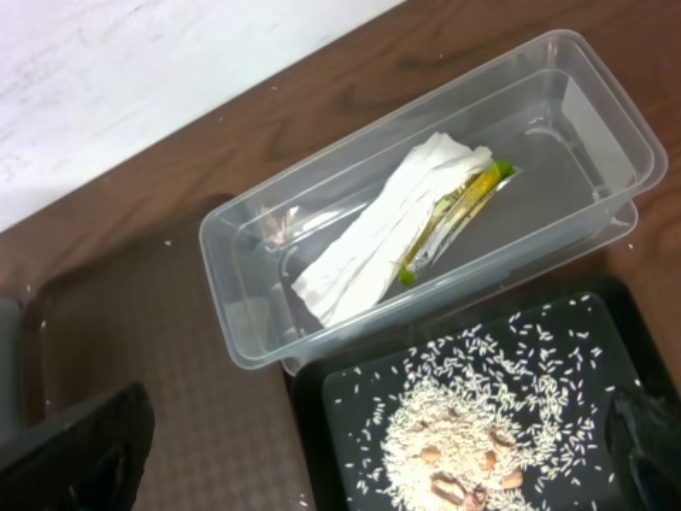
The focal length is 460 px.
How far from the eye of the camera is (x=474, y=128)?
1.250 feet

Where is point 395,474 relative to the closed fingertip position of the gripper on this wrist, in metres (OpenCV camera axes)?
(0.038, 0.143, 0.276)

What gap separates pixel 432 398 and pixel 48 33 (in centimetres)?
44.8

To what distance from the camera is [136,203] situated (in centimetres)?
54.8

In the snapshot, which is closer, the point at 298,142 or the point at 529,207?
the point at 529,207

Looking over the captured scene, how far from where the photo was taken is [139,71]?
0.47 metres

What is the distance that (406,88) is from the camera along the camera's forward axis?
0.46 meters

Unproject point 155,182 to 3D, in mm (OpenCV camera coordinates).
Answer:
(-212, -85, 546)

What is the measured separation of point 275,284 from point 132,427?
34.9cm

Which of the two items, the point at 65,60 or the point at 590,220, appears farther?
the point at 65,60

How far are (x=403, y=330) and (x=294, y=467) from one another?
0.15 meters

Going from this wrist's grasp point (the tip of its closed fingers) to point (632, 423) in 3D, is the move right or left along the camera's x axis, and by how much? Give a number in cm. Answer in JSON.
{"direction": "right", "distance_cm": 4.5}

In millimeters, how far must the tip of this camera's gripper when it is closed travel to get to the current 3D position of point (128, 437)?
49

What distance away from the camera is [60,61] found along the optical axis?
17.12 inches

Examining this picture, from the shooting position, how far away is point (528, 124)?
390mm

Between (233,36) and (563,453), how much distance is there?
18.77 inches

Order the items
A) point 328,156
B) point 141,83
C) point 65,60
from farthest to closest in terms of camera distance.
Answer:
point 141,83
point 65,60
point 328,156

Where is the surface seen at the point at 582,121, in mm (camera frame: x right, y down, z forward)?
(187, -104, 341)

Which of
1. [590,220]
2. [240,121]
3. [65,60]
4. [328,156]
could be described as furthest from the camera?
[240,121]

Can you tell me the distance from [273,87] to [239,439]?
1.209ft

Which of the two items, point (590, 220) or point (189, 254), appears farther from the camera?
point (189, 254)

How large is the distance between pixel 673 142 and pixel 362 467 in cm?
37.2

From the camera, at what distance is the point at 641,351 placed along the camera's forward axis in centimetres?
32.6

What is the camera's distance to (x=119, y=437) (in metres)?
0.09

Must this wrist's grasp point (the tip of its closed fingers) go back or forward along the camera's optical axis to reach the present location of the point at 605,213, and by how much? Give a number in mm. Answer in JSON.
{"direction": "forward", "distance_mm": 195}

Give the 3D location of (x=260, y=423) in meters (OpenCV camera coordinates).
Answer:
(-0.072, 0.153, 0.424)

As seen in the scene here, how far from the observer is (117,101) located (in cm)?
49.4
